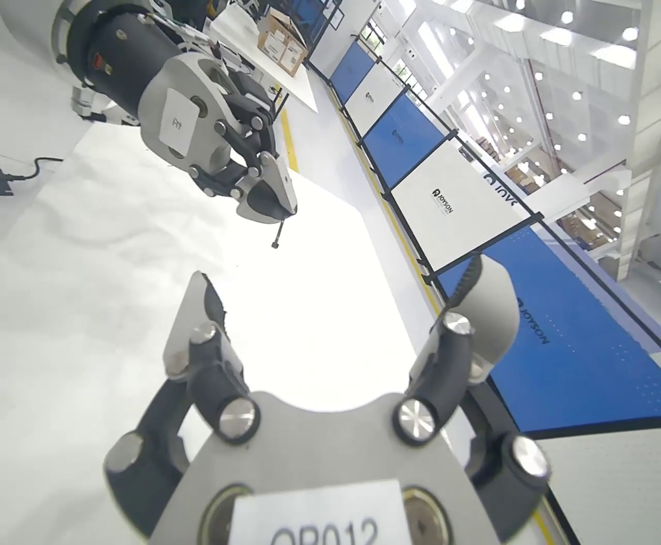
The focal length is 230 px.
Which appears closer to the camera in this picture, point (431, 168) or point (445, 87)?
point (431, 168)

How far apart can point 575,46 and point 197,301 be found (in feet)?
14.827

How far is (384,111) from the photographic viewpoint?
2.966m

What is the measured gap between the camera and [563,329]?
1.448 m

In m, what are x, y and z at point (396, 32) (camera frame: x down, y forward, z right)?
(-3.841, 3.940, 0.868)

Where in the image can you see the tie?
(280, 233)

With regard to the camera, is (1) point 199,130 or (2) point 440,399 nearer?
(2) point 440,399

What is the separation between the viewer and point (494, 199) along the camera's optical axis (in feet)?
6.250

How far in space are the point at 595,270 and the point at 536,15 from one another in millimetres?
3884

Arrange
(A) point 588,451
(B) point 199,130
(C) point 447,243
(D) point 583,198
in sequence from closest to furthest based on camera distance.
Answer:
1. (B) point 199,130
2. (A) point 588,451
3. (C) point 447,243
4. (D) point 583,198

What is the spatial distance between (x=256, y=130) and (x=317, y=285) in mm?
265

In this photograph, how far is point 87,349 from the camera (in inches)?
7.45

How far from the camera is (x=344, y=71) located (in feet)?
12.135

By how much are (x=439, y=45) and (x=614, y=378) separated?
525.4 centimetres

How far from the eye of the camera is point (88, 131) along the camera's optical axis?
0.286 meters

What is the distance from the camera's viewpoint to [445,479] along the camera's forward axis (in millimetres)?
47

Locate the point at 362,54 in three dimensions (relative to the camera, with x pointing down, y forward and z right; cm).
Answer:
(-301.4, 343.7, 24.7)

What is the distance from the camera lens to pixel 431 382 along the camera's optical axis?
64mm
